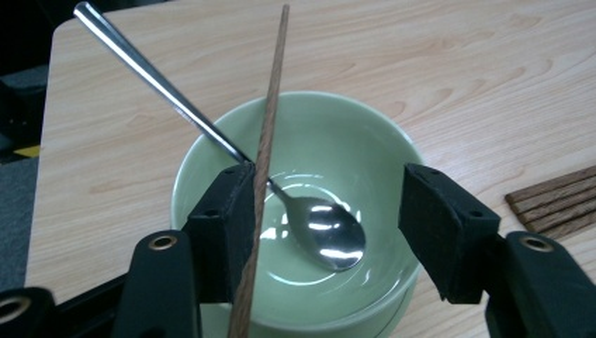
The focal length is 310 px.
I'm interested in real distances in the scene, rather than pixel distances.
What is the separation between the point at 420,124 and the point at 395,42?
4.33 inches

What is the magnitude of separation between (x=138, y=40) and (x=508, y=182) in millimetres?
361

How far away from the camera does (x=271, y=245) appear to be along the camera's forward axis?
187 millimetres

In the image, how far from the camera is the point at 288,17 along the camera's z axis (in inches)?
13.14

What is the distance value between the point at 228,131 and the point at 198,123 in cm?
1.8

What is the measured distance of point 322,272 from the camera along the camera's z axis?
176 millimetres

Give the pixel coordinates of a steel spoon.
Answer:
(309, 224)

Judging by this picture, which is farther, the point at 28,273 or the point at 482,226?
the point at 28,273

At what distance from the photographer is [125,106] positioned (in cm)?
26.2

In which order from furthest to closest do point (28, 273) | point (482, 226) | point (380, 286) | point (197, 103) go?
point (197, 103)
point (28, 273)
point (380, 286)
point (482, 226)

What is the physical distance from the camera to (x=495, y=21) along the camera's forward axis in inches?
13.13

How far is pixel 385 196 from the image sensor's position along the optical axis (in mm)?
175

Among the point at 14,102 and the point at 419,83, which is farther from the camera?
the point at 14,102

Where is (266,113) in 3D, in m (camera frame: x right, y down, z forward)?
(-0.016, -0.029, 0.159)

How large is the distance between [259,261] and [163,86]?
4.30 inches

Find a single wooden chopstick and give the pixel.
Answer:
(263, 169)

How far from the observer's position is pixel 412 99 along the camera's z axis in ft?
0.880

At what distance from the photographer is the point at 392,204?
0.555ft

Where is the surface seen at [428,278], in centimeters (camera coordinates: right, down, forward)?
(8.0, 6.7, 18.5)
